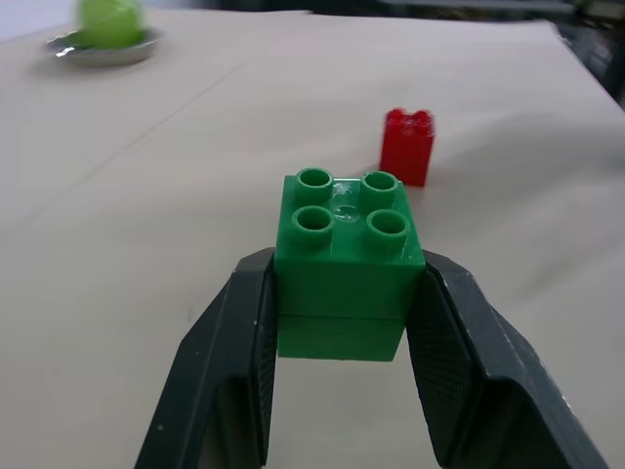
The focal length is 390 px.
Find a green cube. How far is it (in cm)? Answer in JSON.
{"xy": [350, 264], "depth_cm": 8.0}
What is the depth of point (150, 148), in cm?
30.5
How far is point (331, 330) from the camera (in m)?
0.092
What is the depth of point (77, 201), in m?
0.247
